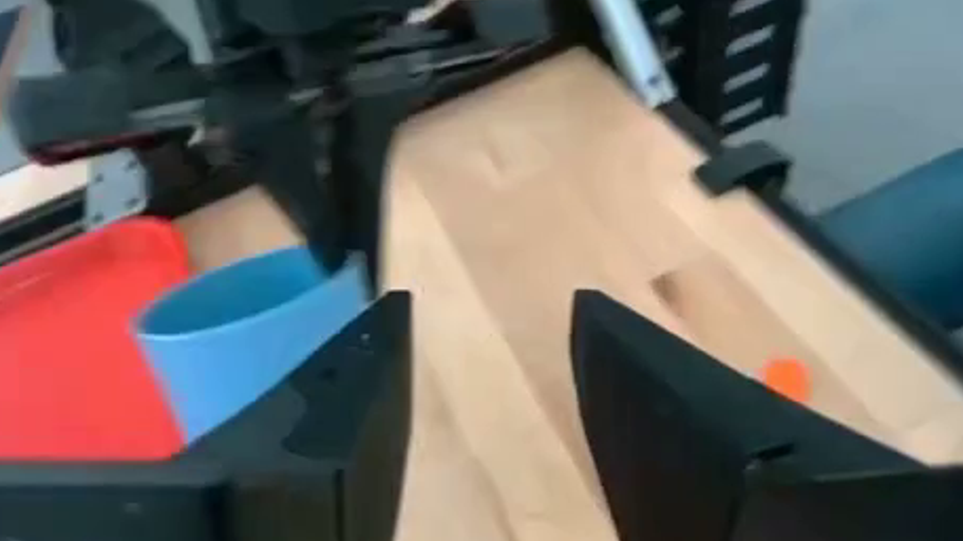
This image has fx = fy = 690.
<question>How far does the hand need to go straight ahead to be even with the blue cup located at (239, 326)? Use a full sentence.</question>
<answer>The forward offset of the blue cup located at (239, 326) from the gripper's fingertips along the approach axis is 79 mm.</answer>
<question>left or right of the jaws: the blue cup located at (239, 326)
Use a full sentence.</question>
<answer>With respect to the fingers, the blue cup located at (239, 326) is located on the left.</answer>
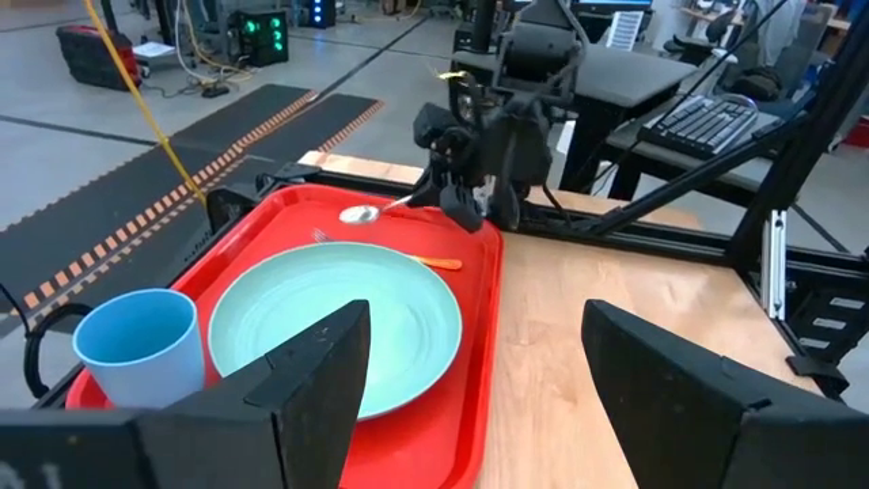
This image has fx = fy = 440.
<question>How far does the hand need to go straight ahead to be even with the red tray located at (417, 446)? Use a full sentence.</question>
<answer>The forward offset of the red tray located at (417, 446) from the gripper's fingertips along the approach axis is 200 mm.</answer>
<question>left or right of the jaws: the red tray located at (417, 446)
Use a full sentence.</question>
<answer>With respect to the fingers, the red tray located at (417, 446) is located on the left.</answer>
